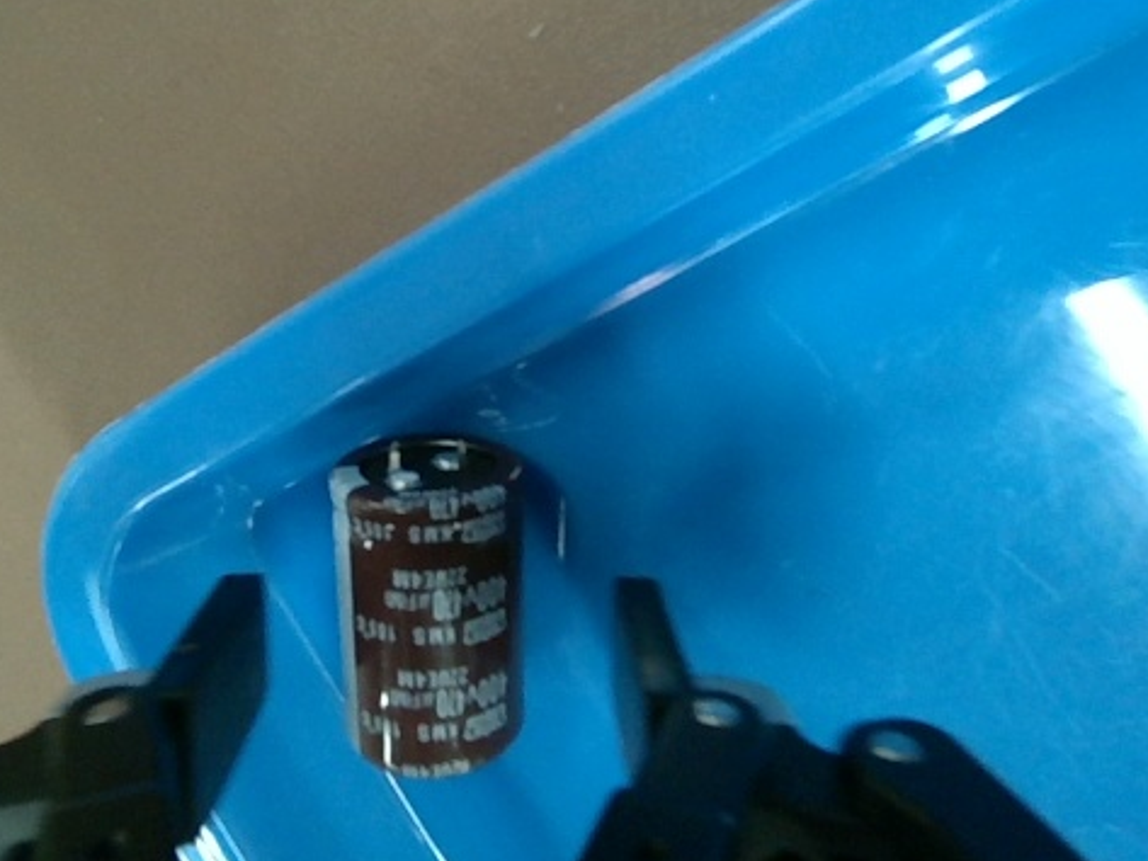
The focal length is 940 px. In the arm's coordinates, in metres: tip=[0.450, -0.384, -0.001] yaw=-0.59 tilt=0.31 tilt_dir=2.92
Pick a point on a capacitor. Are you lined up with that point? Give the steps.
Capacitor: pixel (433, 636)
Where the gripper would land: (436, 654)
Offset right in the image ≈ 0.008 m
Offset up in the image ≈ 0.017 m
Image right, in the arm's axes = (cos(yaw), sin(yaw)) = (cos(-0.59), sin(-0.59)) = (0.831, -0.556)
Image up, in the arm's axes = (-sin(yaw), cos(yaw)) = (0.556, 0.831)
Move = offset right · image right + offset up · image up = 0.008 · (0.831, -0.556) + 0.017 · (0.556, 0.831) = (0.016, 0.010) m
Target = tip + move = (0.450, -0.384) + (0.016, 0.010) = (0.466, -0.374) m
Length of the move = √(0.016² + 0.010²) = 0.019 m
Lined up (within 0.02 m)? 0.019 < 0.02, so yes
